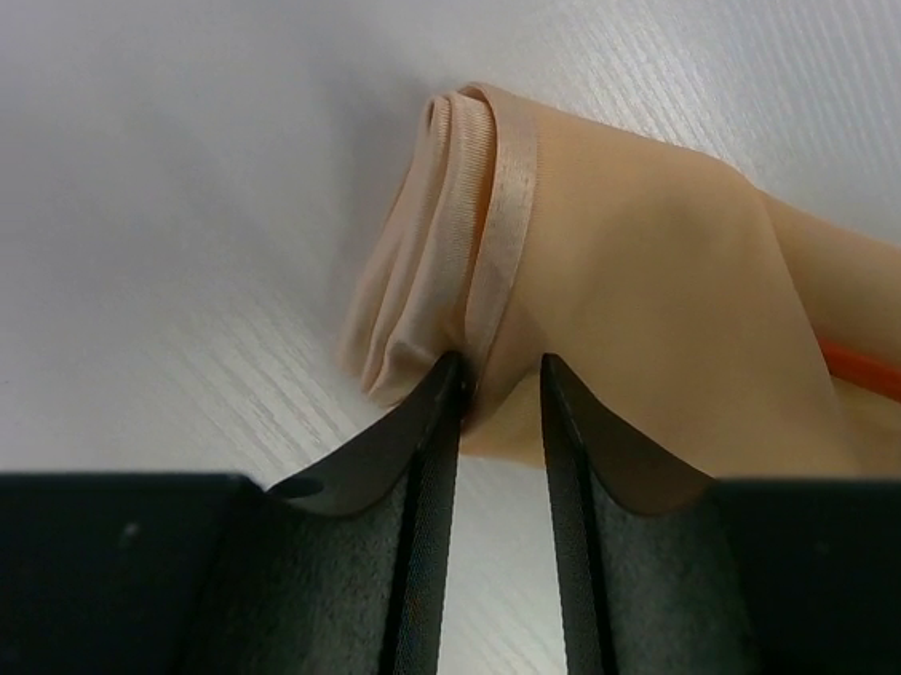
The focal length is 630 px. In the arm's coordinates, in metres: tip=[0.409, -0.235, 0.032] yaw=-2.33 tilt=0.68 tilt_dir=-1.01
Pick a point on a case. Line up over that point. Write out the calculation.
Case: pixel (641, 291)
Spot straight below the gripper: (498, 372)
Offset right in the image ≈ 0.037 m
Offset up in the image ≈ 0.017 m
Image right, in the arm's axes = (cos(yaw), sin(yaw)) = (cos(-2.33), sin(-2.33)) = (-0.688, -0.725)
Image up, in the arm's axes = (-sin(yaw), cos(yaw)) = (0.725, -0.688)
Move = offset right * image right + offset up * image up = 0.037 * (-0.688, -0.725) + 0.017 * (0.725, -0.688) = (-0.013, -0.039) m
New position = tip + move = (0.409, -0.235) + (-0.013, -0.039) = (0.396, -0.274) m
Distance to move = sqrt((-0.013)^2 + (-0.039)^2) = 0.041 m
Lined up to begin with (within 0.02 m)? 0.041 >= 0.02, so no
